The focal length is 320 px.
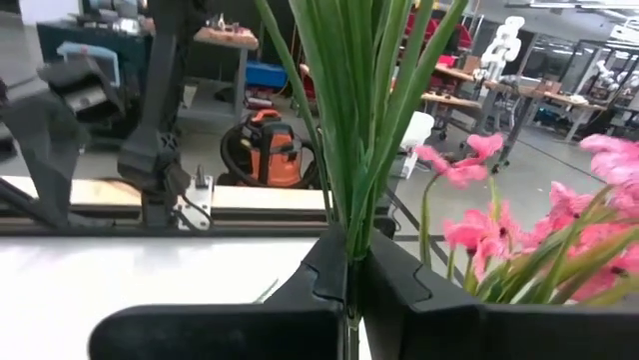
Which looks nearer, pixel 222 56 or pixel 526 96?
pixel 222 56

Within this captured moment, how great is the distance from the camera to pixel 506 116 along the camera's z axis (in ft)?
12.382

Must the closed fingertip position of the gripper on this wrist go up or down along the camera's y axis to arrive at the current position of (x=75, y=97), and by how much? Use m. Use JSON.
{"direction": "up", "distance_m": 0.079}

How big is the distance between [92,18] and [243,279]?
2625 millimetres

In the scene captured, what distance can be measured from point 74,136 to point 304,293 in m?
0.255

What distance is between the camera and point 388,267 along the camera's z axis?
7.3cm

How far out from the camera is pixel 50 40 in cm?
202.1

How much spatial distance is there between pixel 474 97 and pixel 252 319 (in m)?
3.947

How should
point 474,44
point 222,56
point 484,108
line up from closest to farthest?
point 222,56 < point 484,108 < point 474,44

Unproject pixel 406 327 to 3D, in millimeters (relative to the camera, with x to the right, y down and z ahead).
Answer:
(15, 26, 58)

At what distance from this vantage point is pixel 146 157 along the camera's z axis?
47.0 centimetres

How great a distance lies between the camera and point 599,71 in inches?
170.14

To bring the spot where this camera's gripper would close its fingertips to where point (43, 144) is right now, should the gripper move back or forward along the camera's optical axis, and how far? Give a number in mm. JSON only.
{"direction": "forward", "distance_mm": 100}

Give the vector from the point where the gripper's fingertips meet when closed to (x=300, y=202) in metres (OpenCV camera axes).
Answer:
(-0.057, 0.028, 0.604)

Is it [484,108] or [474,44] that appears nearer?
[484,108]

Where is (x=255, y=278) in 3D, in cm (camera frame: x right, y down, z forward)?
(-10.3, 15.0, 49.9)

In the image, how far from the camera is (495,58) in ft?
10.020

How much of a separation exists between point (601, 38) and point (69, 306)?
5.895 metres

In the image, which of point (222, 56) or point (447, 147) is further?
point (447, 147)

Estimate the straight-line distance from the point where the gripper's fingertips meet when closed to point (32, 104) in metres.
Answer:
0.231

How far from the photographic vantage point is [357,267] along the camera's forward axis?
3.50 inches

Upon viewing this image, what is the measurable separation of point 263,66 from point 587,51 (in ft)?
14.103

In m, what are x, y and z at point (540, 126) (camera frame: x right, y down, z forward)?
(4.037, -1.009, 5.880)

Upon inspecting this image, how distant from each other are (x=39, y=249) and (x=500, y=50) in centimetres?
356.5

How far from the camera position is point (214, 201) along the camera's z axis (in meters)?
0.654

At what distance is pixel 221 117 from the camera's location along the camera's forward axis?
2.664m

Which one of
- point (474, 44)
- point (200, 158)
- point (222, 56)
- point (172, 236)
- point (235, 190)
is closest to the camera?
point (172, 236)
